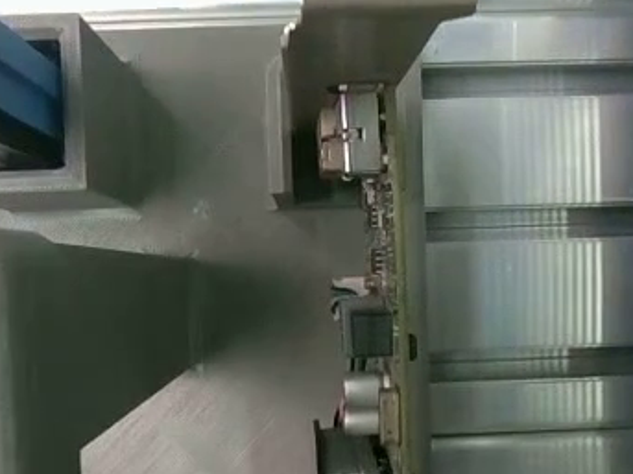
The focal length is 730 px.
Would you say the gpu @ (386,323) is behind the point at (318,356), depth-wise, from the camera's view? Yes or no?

no

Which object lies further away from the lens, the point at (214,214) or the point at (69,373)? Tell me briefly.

That's the point at (214,214).

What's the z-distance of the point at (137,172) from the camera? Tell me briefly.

It's 19.5 cm away.

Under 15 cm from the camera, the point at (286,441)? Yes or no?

no

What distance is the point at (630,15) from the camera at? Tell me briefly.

About 20.6 cm from the camera.

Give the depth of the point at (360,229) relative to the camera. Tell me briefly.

Maybe 19.9 cm.

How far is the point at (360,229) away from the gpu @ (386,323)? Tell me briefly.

About 7.7 cm apart.

